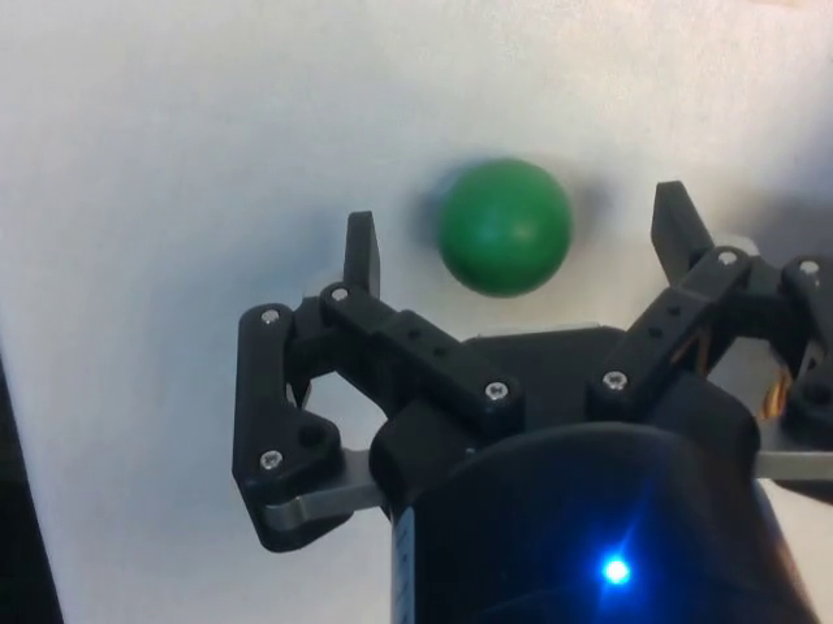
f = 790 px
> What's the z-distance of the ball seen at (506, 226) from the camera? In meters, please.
Around 0.233 meters.
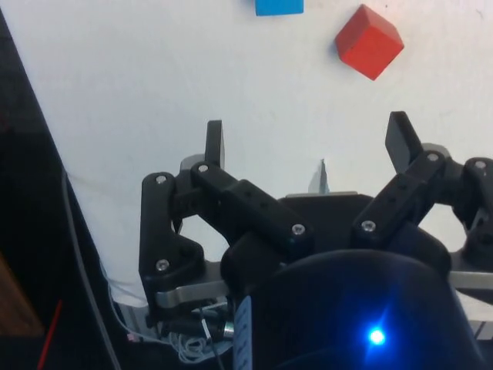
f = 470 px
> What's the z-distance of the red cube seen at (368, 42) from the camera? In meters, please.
Around 0.497 meters.
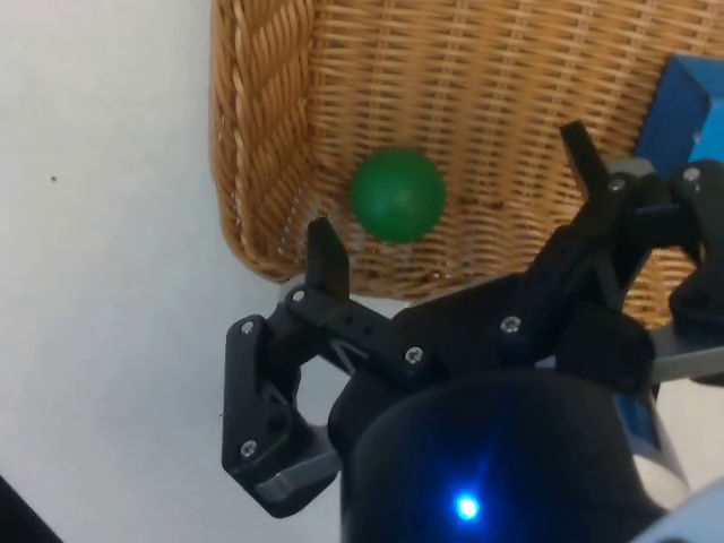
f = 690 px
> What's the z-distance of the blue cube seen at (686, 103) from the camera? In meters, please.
Around 0.272 meters.
